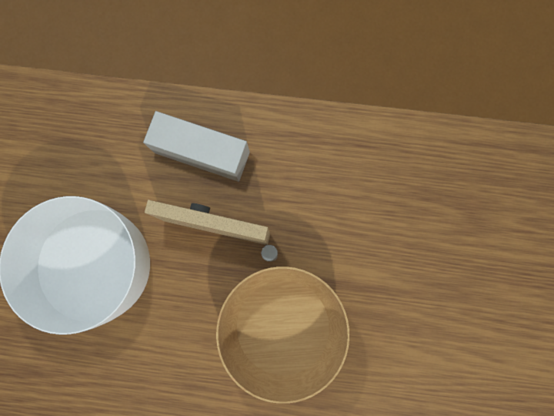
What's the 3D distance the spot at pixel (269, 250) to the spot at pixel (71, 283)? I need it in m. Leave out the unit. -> 0.356
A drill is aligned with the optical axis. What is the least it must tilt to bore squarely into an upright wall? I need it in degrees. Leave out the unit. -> 82
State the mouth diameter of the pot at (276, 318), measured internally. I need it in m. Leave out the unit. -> 0.198
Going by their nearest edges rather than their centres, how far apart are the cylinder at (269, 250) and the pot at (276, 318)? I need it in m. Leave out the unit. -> 0.014
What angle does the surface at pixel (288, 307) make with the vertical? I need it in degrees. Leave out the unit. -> 90
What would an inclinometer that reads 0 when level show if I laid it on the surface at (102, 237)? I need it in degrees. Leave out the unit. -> 0
